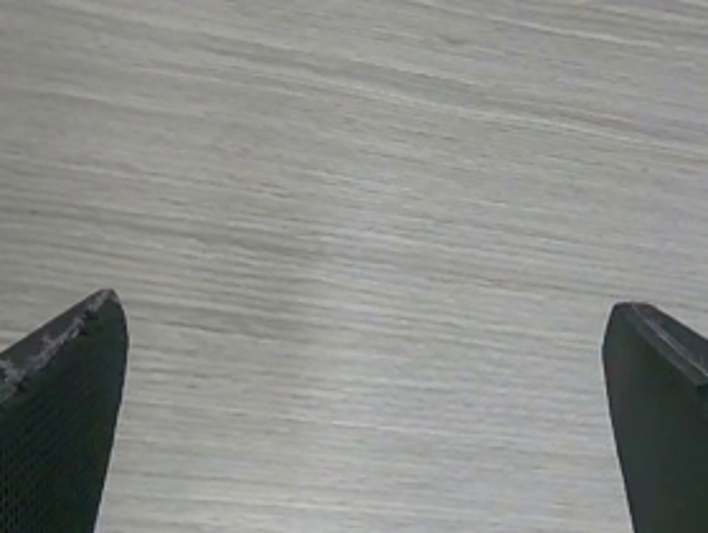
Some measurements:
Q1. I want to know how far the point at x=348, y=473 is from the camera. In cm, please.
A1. 35.5

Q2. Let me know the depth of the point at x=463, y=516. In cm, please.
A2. 36.2

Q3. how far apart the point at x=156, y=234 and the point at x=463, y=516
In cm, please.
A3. 14.8

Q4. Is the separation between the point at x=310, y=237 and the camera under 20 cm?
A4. no

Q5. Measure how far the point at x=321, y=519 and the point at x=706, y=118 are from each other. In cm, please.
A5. 21.0

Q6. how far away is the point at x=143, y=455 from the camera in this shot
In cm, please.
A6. 34.2

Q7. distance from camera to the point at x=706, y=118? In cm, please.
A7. 38.0

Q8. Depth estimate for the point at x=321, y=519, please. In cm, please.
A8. 35.3

